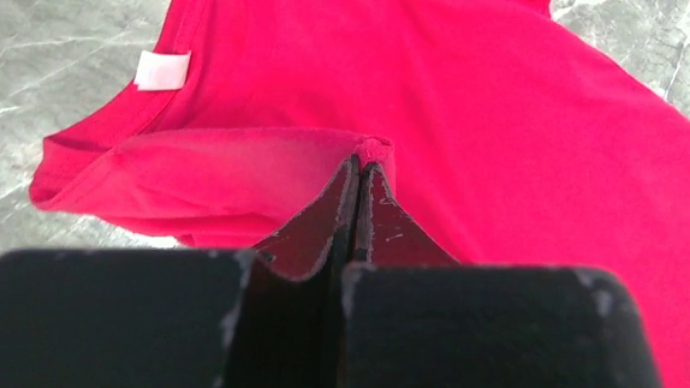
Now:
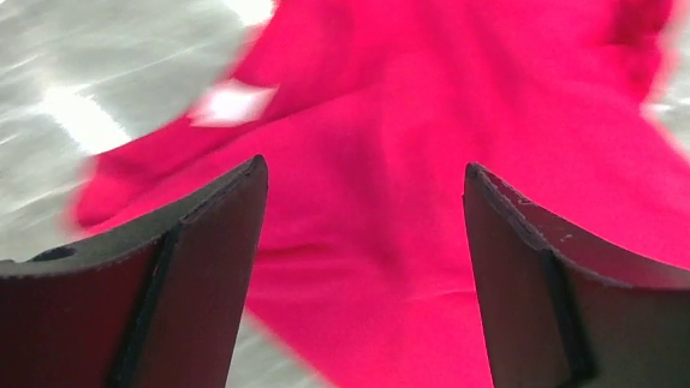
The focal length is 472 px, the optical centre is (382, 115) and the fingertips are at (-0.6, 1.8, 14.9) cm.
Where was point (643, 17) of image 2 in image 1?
out of view
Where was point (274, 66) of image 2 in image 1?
[191, 33]
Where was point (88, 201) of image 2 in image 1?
[39, 180]
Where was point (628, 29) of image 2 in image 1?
out of view
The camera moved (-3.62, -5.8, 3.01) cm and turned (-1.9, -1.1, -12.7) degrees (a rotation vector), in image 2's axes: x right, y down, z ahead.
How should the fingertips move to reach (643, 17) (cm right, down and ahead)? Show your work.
In image 1: out of view, so can't triangulate
Estimated depth ≈ 32.1 cm
Right of the camera ≈ 17.9 cm
Down from the camera ≈ -6.8 cm
Offset = (right, down, depth) - fingertips = (17.9, -6.8, 32.1) - (-0.6, 1.8, 14.9) = (18.5, -8.6, 17.2) cm
Would the fingertips close on that exact spot? no
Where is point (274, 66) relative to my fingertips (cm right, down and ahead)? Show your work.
In image 1: (191, 33)
Lens distortion: small
Corrected for the turn = (191, 33) rotated by (1.9, 1.1, 12.7) degrees = (224, -22)
Disparity in y = -22 - 66 = -88 px
Pixels from centre = -22 - 115 = -137 px
Depth = (focal length · move down - pixels from centre · move ahead) / disparity = (472 · (-5.8) - (-137) · 3.01) / (-88) = (-2737.6 - (-412.37)) / (-88) = -2325.23 / (-88) = 26.4 cm
Right of the camera = (x - centre x) · depth / focal length = (274 - 382) · 26.4 / 472 = -6.0 cm
Down from the camera = (y - centre y) · depth / focal length = (66 - 115) · 26.4 / 472 = -2.7 cm
Offset = (right, down, depth) - fingertips = (-6.0, -2.7, 26.4) - (-0.6, 1.8, 14.9) = (-5.4, -4.5, 11.5) cm
Would the fingertips close on that exact spot? no
